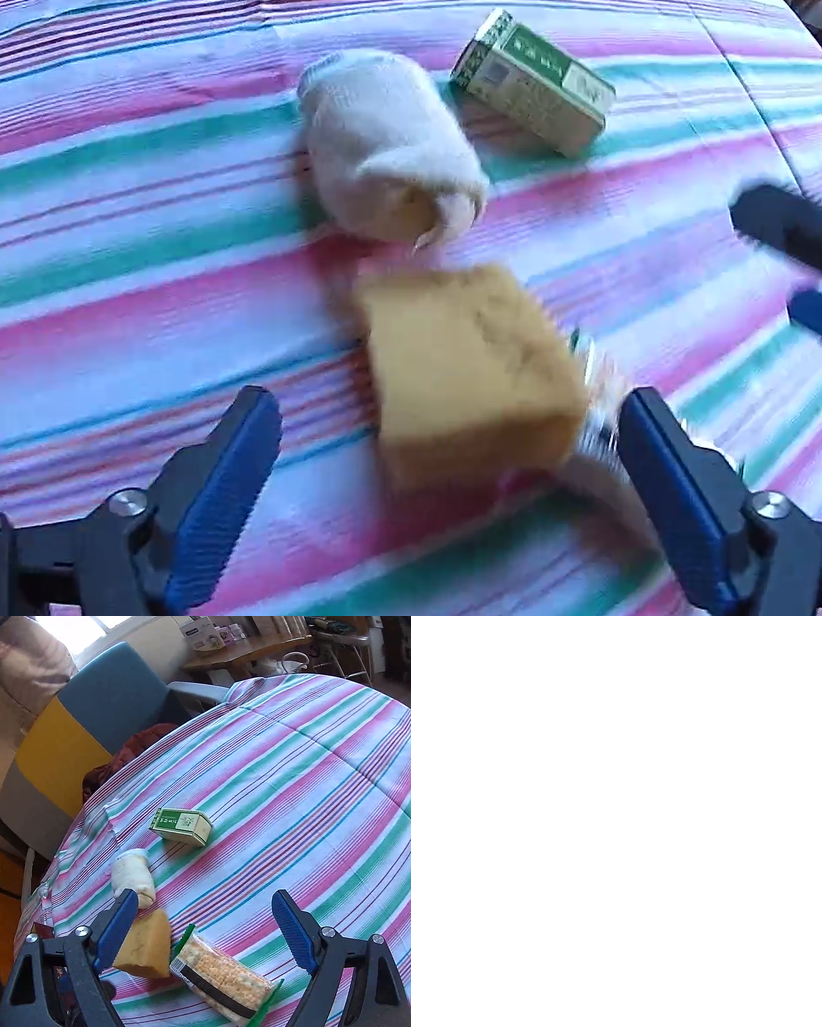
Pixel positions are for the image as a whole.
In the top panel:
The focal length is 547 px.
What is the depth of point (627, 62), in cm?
30.7
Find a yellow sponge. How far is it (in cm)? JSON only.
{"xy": [469, 379], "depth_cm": 14.6}
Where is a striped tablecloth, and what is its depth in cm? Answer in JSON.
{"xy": [44, 175], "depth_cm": 16.3}
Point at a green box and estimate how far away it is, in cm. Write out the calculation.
Position in the image: (536, 87)
Opposite edges: (468, 44), (599, 135)
Span in pixels = √((599 - 468)² + (135 - 44)²) = 160 px
Physical span ≈ 7.2 cm
Depth = focal length × physical span / span in pixels = 547 × 7.2 / 160 = 24.6 cm
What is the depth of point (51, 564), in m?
0.056
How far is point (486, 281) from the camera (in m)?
0.178
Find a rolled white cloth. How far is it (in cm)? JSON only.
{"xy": [385, 158], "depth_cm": 17.1}
